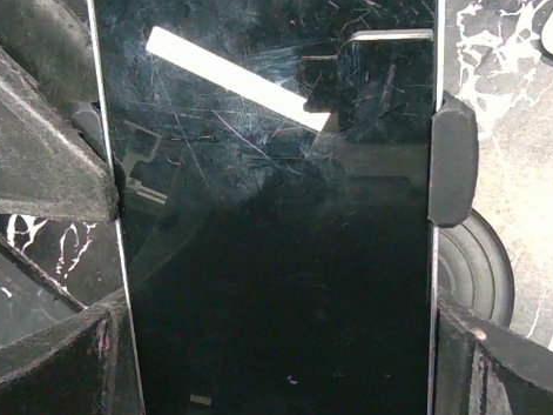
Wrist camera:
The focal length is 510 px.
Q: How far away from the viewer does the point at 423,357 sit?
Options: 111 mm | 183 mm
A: 111 mm
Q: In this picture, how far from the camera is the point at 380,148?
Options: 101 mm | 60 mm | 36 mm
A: 101 mm
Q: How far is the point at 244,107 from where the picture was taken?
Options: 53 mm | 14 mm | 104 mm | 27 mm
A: 104 mm
